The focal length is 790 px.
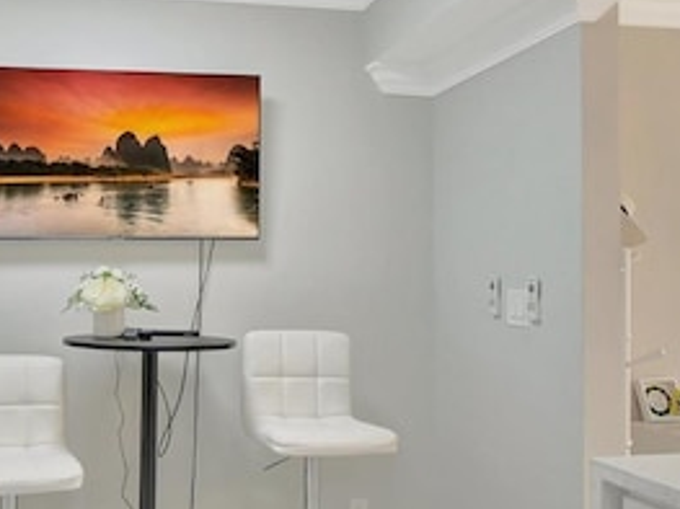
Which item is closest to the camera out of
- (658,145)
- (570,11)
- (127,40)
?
(570,11)

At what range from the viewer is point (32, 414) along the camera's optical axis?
9.01 feet

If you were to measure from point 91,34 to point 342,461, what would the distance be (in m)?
2.07

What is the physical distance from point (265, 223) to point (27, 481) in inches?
58.6

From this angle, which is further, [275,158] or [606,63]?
[275,158]

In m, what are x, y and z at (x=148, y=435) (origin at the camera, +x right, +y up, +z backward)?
(-0.67, -0.63, -2.67)

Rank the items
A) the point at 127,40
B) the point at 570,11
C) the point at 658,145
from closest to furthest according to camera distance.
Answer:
the point at 570,11 < the point at 127,40 < the point at 658,145

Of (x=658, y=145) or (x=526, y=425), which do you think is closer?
(x=526, y=425)

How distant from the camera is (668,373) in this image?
3.85m

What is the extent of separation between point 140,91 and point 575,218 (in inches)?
65.7

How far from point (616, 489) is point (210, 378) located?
210cm

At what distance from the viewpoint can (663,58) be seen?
3.85m

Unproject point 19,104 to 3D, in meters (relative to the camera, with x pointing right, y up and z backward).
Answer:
(-1.26, 0.59, -2.93)

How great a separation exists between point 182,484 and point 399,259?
4.39 feet

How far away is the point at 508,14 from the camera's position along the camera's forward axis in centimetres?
292

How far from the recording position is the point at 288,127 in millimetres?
3410

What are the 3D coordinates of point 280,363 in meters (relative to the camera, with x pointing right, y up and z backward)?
(-0.25, -0.42, -3.13)

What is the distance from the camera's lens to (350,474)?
11.4 feet

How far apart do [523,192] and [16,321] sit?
198cm

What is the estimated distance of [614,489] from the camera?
1.43 metres

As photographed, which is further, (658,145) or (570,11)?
(658,145)

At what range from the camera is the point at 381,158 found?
3558 millimetres

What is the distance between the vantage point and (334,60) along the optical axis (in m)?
3.49
